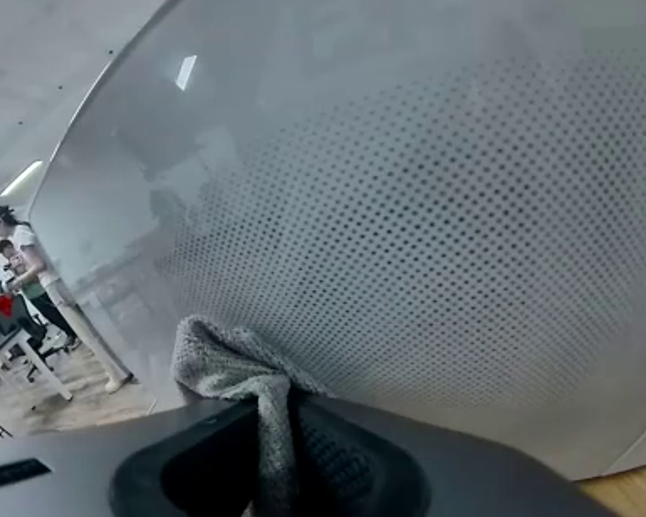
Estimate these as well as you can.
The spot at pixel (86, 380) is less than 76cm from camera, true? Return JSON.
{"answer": false}
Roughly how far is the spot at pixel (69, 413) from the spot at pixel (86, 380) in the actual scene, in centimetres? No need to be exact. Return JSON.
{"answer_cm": 44}
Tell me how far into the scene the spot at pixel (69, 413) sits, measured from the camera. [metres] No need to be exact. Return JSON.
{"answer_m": 1.19}
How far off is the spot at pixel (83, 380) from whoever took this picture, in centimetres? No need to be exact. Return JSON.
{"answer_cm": 158}
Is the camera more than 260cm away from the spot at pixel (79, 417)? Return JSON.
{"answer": false}
